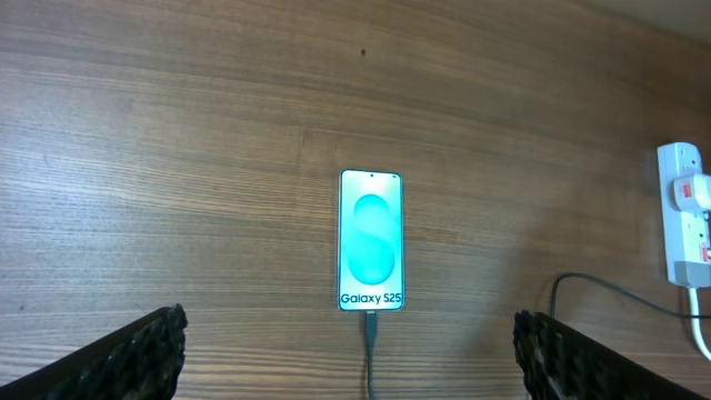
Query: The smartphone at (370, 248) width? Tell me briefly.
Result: The smartphone at (370, 248) measures 0.069 m across.
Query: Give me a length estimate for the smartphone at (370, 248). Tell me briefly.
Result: Based on the photo, the length of the smartphone at (370, 248) is estimated at 0.145 m.
